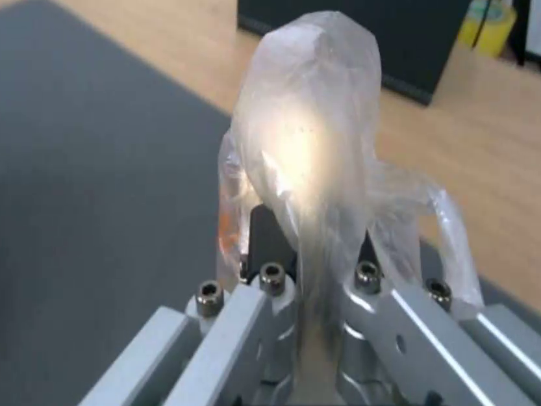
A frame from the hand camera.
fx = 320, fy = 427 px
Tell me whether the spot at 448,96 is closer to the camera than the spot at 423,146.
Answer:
No
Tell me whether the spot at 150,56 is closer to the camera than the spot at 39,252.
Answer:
No
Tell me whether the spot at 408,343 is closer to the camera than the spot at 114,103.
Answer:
Yes
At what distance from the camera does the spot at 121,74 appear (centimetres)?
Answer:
26.1 cm
